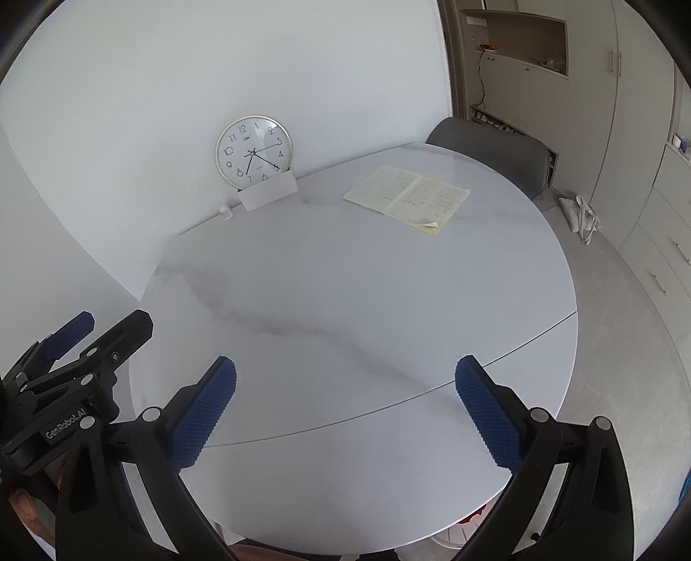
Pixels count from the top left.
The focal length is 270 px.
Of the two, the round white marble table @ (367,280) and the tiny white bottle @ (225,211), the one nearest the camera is the round white marble table.
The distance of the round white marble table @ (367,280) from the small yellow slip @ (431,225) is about 21.2cm.
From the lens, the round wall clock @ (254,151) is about 74.3cm away.
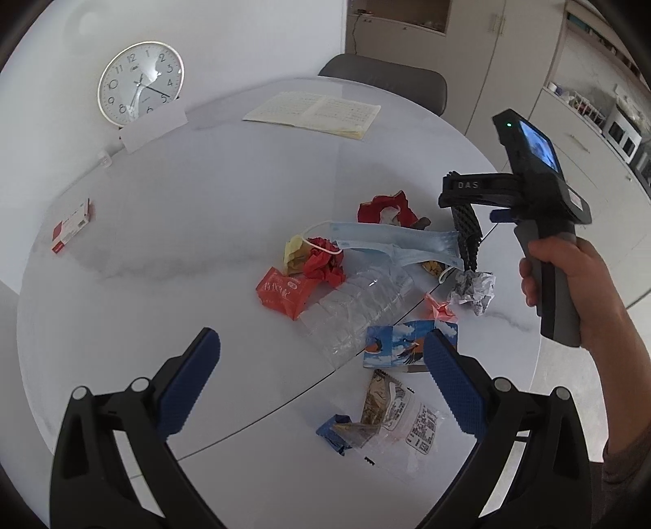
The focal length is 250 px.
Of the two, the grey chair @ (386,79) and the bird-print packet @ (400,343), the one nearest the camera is the bird-print packet.
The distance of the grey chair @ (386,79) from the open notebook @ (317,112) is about 39.0cm.
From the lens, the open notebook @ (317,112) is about 53.8cm away.
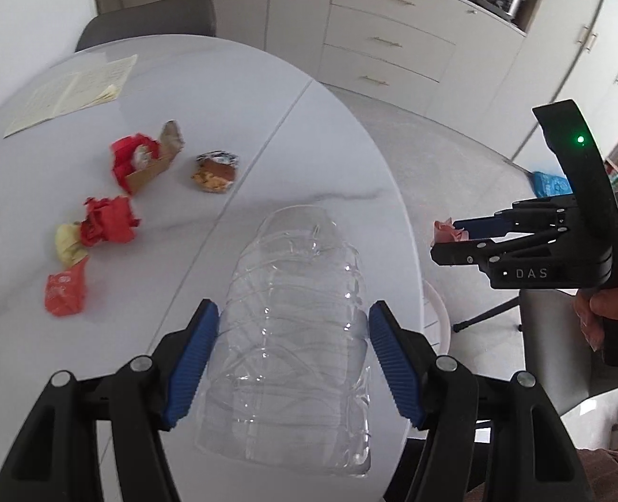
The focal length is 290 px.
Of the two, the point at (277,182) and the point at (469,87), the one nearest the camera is the point at (277,182).
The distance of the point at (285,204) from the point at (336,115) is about 20.3cm.
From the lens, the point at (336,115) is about 42.2cm away.
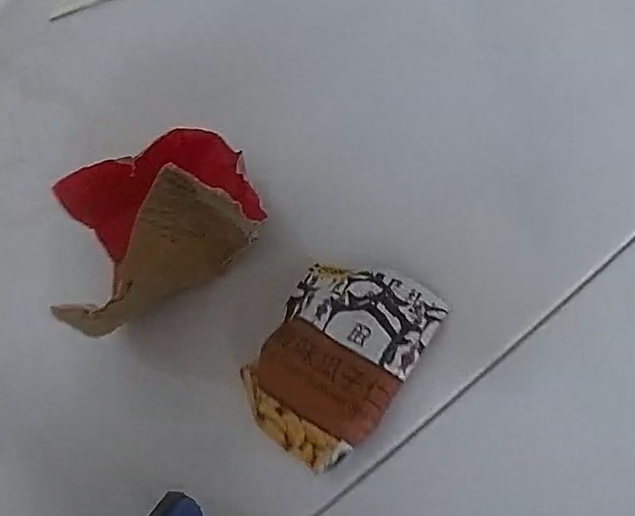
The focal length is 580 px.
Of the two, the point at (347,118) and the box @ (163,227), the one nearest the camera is the box @ (163,227).
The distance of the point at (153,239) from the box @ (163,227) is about 0.5cm.
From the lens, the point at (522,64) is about 21.5cm away.
